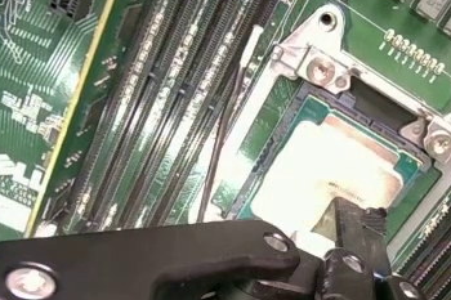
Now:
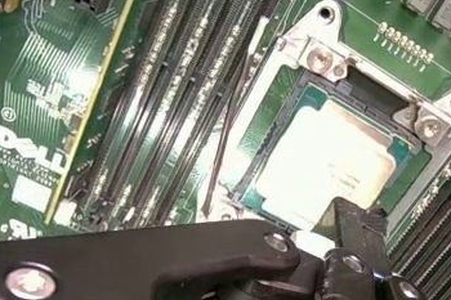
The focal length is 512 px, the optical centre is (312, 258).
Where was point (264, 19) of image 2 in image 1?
[259, 27]
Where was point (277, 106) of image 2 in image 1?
[274, 120]
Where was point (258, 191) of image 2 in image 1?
[253, 211]
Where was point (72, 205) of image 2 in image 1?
[52, 227]
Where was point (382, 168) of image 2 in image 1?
[388, 186]
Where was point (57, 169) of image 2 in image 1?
[36, 187]
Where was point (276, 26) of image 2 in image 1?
[272, 33]
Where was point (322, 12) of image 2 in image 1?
[323, 18]
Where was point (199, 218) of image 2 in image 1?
hidden
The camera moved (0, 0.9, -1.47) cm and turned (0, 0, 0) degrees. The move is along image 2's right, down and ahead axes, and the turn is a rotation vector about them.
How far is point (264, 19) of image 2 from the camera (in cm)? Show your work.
Match in image 1: (259, 27)
Lens distortion: small
Corrected for the turn = (259, 27) rotated by (0, 0, 0) degrees = (259, 27)
Parallax in y = 27 - 19 = 8 px, too small to triangulate
Depth by eye: about 16.8 cm
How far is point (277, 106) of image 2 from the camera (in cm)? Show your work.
Match in image 1: (274, 120)
Lens distortion: small
Corrected for the turn = (274, 120) rotated by (0, 0, 0) degrees = (274, 120)
Parallax in y = 120 - 106 = 14 px
Pixels from centre = 120 - 258 = -138 px
Depth = (focal length * move down - pixels from centre * move ahead) / parallax = (512 * 0.9 - (-138) * (-1.47)) / 14 = (460.8 - 202.86) / 14 = 257.94 / 14 = 18.4 cm
